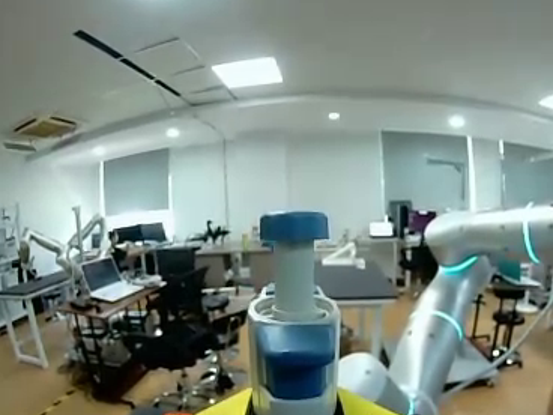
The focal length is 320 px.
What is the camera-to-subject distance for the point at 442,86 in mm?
3118

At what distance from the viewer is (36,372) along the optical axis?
2.070 m

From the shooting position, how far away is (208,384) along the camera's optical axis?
1968mm

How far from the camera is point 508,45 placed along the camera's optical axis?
188.5cm

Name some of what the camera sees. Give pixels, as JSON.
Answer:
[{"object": "pipette", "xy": [292, 393]}]

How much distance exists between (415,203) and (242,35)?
4038 millimetres

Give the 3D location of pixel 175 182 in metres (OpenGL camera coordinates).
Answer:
(-1.820, 0.495, -5.585)

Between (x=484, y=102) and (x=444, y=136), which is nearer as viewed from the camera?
(x=484, y=102)

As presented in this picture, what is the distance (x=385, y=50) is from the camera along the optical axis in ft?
8.167

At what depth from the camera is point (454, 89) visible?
3.142 m

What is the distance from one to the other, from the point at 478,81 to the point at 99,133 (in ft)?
15.622

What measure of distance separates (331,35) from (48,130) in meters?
3.524

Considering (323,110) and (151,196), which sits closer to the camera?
(323,110)

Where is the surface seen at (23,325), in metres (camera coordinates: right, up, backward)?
(-3.631, -1.413, -3.236)

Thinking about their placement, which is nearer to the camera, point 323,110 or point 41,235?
point 41,235

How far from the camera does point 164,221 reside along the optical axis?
5605 mm

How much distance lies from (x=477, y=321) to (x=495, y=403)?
119.1cm

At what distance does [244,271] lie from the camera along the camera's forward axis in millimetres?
4067
